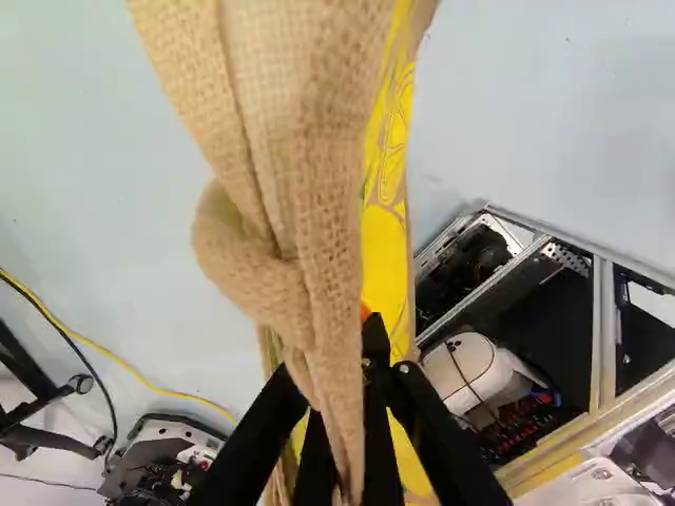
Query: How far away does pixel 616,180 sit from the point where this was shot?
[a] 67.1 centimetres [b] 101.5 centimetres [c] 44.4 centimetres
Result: [a] 67.1 centimetres
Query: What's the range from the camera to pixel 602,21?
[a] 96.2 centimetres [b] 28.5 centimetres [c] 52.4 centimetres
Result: [c] 52.4 centimetres
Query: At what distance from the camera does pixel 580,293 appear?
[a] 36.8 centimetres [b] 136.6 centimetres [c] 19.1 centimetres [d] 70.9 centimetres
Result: [a] 36.8 centimetres
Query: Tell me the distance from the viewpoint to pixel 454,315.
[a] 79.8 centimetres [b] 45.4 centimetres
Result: [b] 45.4 centimetres
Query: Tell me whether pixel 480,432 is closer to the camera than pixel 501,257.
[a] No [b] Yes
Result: [b] Yes
